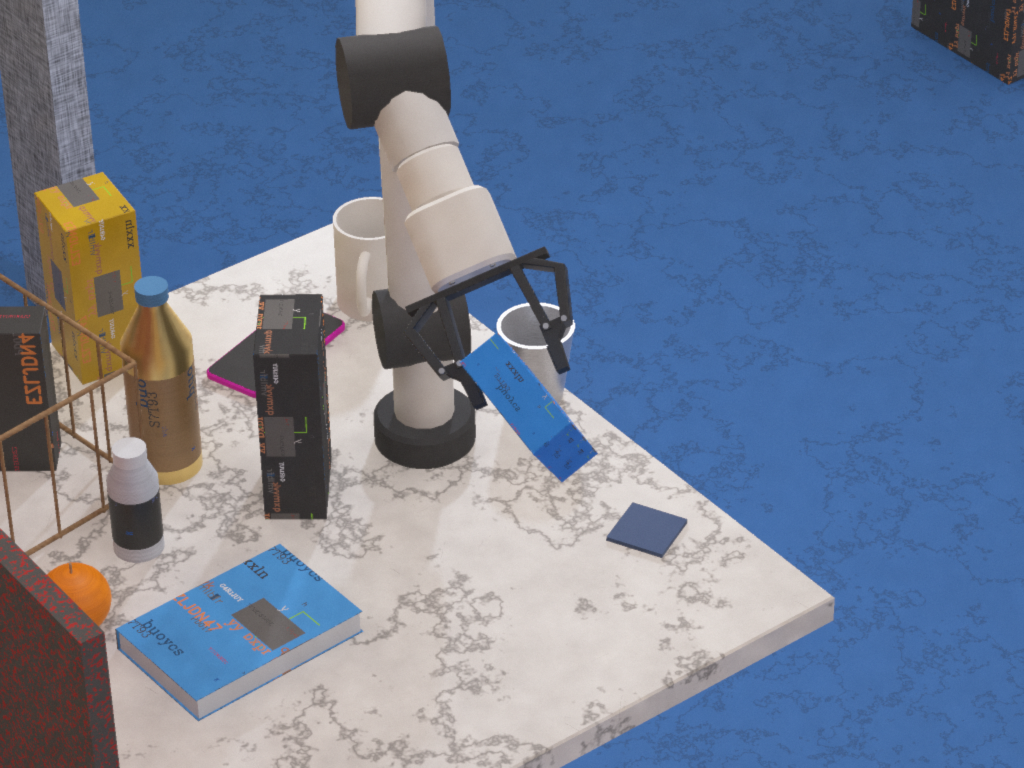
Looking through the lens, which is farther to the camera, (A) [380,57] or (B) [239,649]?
(B) [239,649]

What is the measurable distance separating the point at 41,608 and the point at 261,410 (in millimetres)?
581

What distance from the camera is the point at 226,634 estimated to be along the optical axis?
2.869m

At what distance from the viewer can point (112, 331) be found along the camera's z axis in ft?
10.423

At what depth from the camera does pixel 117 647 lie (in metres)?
2.890

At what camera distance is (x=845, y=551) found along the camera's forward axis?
418.7 centimetres

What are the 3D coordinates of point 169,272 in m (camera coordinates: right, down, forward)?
(-0.481, -0.157, 4.688)

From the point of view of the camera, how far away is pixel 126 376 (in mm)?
3014

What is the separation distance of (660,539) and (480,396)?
0.484 meters

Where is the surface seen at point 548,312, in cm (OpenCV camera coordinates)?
(3.4, -6.8, 315.3)

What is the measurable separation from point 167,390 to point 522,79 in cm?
215.3

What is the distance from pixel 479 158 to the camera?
4910mm

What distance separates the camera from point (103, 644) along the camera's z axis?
93.64 inches

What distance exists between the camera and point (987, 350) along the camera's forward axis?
452.0cm

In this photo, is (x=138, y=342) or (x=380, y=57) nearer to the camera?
(x=380, y=57)

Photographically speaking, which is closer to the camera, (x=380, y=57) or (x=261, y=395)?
(x=380, y=57)

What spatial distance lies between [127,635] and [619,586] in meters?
0.435
